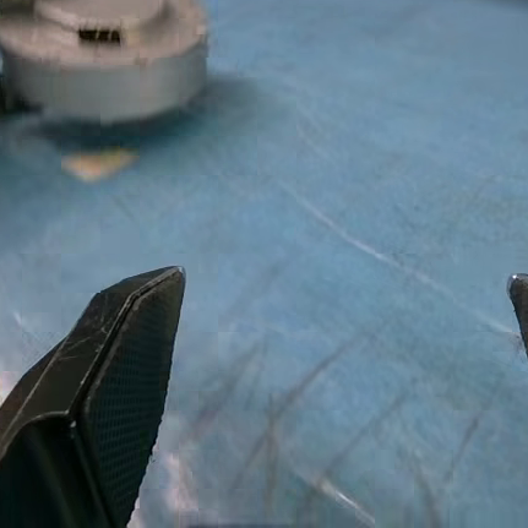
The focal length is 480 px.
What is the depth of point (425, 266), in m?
0.17
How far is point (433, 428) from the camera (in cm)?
13.1
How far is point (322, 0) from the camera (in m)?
0.35
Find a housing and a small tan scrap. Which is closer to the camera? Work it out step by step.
Housing: at (105, 45), depth ≈ 20.5 cm
Small tan scrap: at (101, 162), depth ≈ 23.2 cm
Depths: 20.5 < 23.2
Answer: housing
